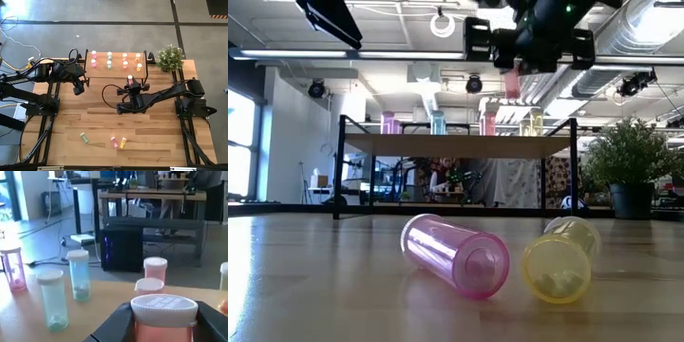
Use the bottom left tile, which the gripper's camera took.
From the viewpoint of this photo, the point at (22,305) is 33.2 centimeters away.
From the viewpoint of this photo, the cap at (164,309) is 8.9 centimeters away.
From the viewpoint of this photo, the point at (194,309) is 9.0 centimeters away.
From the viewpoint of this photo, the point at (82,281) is 32.5 centimeters away.
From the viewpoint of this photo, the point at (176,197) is 294.2 centimeters away.
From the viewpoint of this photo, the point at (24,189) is 521.8 centimeters away.
